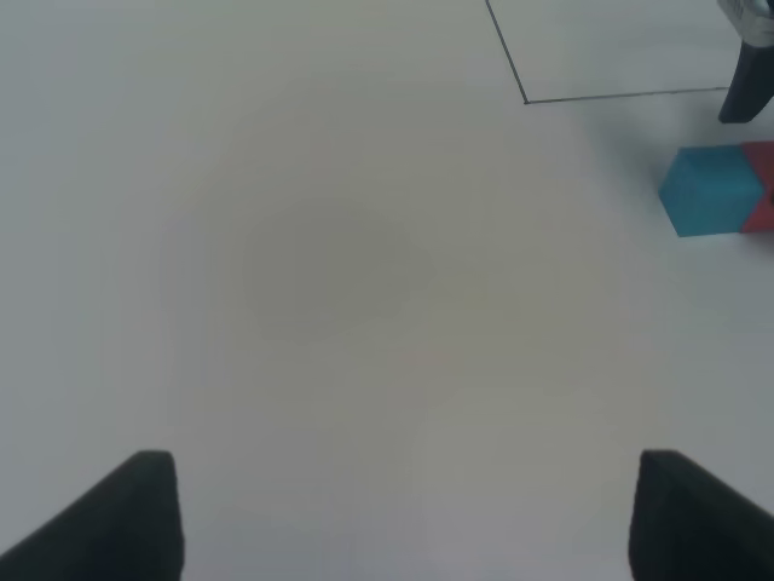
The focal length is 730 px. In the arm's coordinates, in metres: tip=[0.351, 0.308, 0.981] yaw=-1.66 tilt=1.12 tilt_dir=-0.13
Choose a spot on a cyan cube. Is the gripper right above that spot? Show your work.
Cyan cube: at (712, 189)
Where the gripper would land: below the image
Gap right in the image ≈ 0.199 m
Gap up in the image ≈ 0.272 m
Image right, in the arm's axes = (cos(yaw), sin(yaw)) = (cos(-1.66), sin(-1.66)) = (-0.089, -0.996)
Image up, in the arm's axes = (-sin(yaw), cos(yaw)) = (0.996, -0.089)
Move = gap right * image right + gap up * image up = 0.199 * (-0.089, -0.996) + 0.272 * (0.996, -0.089) = (0.253, -0.222) m
Target = tip + move = (0.351, 0.308) + (0.253, -0.222) = (0.604, 0.086) m
Length of the move = sqrt(0.253^2 + (-0.222)^2) = 0.337 m
Lined up (within 0.02 m)? 0.337 >= 0.02, so no
